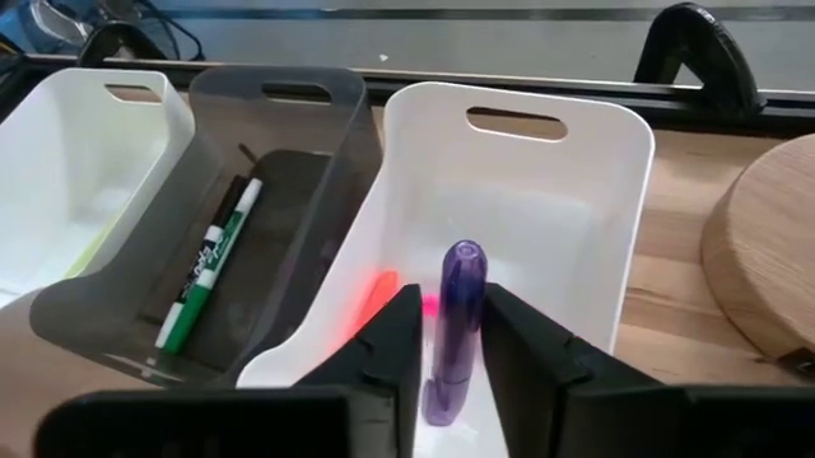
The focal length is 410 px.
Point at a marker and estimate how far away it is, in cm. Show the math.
Location: (205, 284)
Edges: (170, 351), (256, 178)
Size in the image = sqrt((256 - 170)^2 + (351 - 178)^2) = 193 px
Physical size ≈ 13.6 cm
Depth = focal length * physical size / size in the image = 410 * 13.6 / 193 = 28.9 cm
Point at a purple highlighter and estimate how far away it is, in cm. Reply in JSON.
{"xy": [446, 387], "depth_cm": 11.9}
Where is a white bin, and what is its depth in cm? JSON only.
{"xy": [92, 145], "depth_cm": 36.7}
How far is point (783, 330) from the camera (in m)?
0.185
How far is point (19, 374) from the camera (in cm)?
29.9
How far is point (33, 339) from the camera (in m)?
0.313
